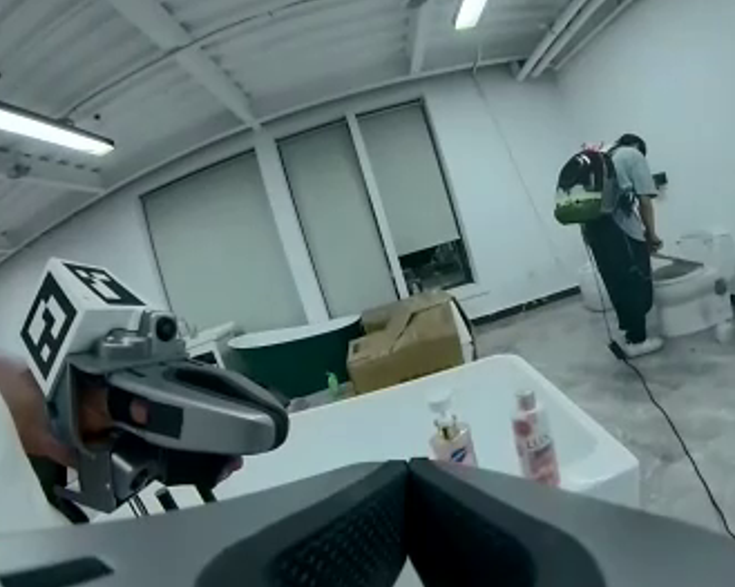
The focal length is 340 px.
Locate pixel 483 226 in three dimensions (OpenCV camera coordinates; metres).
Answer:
(1.184, -0.697, 3.319)

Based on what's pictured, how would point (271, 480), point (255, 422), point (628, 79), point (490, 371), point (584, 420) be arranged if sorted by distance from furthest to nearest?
1. point (628, 79)
2. point (490, 371)
3. point (271, 480)
4. point (584, 420)
5. point (255, 422)

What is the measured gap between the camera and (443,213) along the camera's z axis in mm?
3433

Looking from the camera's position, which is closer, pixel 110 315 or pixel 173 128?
pixel 110 315

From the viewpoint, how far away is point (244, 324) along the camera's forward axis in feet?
11.982

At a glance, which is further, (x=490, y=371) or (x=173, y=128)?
(x=173, y=128)

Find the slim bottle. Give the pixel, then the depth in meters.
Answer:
(535, 431), 0.471 meters

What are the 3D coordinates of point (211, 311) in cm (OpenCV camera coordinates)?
(-174.4, 19.3, 366.1)

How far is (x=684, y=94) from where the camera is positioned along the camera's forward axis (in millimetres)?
1566

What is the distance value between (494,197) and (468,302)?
1131 mm

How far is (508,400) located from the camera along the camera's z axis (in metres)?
1.028

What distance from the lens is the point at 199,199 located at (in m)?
3.541

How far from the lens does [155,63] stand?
1.769 meters

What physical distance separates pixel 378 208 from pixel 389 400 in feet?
8.415

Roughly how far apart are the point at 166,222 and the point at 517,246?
3.863 m

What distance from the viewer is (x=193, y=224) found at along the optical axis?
3.575 meters

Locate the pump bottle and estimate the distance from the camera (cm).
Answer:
(450, 436), 48.0 cm

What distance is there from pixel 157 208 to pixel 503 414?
4.089 metres

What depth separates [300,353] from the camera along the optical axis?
9.380 ft
